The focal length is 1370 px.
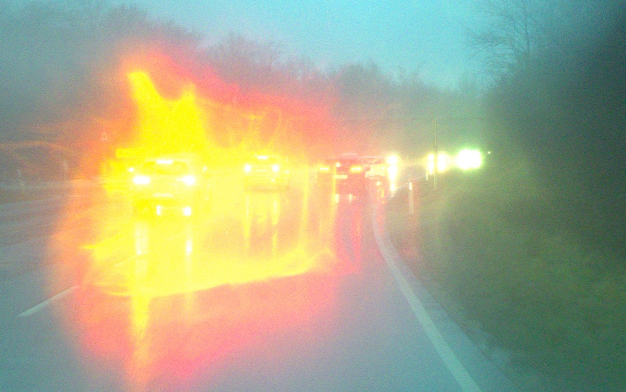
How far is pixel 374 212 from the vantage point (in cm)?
4717

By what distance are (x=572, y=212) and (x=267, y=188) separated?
26.3m

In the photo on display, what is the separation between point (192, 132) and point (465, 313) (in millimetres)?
60669

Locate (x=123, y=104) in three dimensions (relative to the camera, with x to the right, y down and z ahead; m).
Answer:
(-10.32, -4.94, 74.73)

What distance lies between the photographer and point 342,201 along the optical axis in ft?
155

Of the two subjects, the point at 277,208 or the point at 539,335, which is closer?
the point at 539,335

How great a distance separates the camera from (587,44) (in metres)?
33.5

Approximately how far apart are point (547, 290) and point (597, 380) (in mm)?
6858

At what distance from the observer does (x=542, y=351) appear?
1163cm

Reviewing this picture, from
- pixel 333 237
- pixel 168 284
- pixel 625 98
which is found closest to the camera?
pixel 625 98

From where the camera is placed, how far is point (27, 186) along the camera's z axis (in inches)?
2084

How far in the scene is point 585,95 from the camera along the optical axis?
35260mm

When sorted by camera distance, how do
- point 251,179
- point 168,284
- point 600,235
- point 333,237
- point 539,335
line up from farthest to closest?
1. point 251,179
2. point 333,237
3. point 168,284
4. point 600,235
5. point 539,335

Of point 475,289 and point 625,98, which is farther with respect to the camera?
point 625,98

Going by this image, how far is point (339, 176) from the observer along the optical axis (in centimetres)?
4713

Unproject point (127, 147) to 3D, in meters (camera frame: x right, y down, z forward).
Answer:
(-10.12, -2.61, 75.01)

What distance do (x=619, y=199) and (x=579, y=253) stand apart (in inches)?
295

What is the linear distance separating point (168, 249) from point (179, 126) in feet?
132

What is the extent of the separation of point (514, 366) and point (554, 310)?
3.56 meters

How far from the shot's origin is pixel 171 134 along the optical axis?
246 ft

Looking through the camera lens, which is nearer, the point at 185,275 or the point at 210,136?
the point at 185,275

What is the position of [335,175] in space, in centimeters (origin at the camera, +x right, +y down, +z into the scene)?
(77, -70, 4724)

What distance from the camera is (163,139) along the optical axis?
246ft
